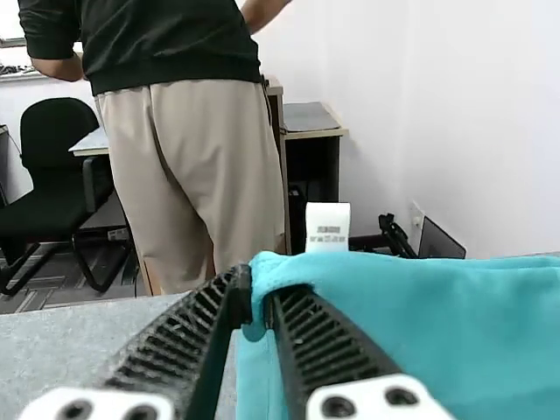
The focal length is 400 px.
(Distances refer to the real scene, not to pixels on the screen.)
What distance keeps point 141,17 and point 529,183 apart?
2.753 ft

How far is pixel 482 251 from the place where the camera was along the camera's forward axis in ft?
3.503

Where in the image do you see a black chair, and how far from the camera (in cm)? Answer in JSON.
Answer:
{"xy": [52, 193], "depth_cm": 188.2}

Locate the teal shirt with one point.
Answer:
(420, 323)

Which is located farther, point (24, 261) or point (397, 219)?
point (24, 261)

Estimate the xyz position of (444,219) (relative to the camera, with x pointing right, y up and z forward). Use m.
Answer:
(0.531, -0.040, 1.220)

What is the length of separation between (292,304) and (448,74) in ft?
3.819

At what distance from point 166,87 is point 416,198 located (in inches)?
38.87

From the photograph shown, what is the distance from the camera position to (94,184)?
1.630 m

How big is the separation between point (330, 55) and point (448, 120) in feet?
1.741

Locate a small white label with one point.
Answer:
[326,229]

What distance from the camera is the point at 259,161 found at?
0.748m

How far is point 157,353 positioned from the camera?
88 mm

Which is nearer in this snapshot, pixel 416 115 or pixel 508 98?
pixel 508 98

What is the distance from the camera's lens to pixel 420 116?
1278 mm

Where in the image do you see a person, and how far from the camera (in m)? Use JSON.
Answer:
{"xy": [166, 132], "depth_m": 0.693}

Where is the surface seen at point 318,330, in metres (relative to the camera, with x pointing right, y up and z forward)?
(0.012, -0.030, 0.097)

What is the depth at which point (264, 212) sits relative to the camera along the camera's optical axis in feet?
2.581

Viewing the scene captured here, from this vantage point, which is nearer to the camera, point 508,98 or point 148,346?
point 148,346

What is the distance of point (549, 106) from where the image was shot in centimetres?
78.5

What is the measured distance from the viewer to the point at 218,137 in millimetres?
701
